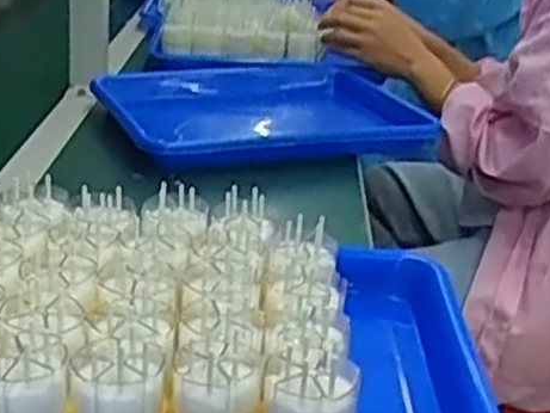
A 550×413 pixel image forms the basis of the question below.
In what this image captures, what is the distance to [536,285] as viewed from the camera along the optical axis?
106.0 centimetres

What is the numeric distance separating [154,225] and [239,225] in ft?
0.158

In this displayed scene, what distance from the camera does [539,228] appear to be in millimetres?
1103

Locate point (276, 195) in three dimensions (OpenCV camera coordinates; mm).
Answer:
(1, -11, 925)

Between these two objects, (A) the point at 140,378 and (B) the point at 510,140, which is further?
(B) the point at 510,140

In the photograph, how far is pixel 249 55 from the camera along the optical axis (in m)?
1.180

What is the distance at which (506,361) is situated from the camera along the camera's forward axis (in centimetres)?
107.5

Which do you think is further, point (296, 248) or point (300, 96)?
point (300, 96)

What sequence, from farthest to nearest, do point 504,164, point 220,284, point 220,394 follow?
1. point 504,164
2. point 220,284
3. point 220,394

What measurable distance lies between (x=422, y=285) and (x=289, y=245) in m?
0.116

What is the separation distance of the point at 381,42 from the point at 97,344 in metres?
0.843

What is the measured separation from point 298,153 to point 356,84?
271 millimetres

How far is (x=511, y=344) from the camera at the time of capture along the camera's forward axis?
1067mm

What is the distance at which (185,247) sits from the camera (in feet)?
1.665

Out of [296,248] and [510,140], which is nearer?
[296,248]

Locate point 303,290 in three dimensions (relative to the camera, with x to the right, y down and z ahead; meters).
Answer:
(0.014, 0.042, 0.461)

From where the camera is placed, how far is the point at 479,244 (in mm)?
1152

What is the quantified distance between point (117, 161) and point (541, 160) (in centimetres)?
46.9

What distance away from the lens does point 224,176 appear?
3.000ft

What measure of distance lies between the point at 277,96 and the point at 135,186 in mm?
293

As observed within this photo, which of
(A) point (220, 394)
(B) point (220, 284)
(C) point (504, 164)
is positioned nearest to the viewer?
(A) point (220, 394)

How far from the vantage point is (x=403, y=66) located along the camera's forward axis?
1189 mm

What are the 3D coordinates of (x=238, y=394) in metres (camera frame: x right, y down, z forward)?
(-0.015, 0.079, 0.384)
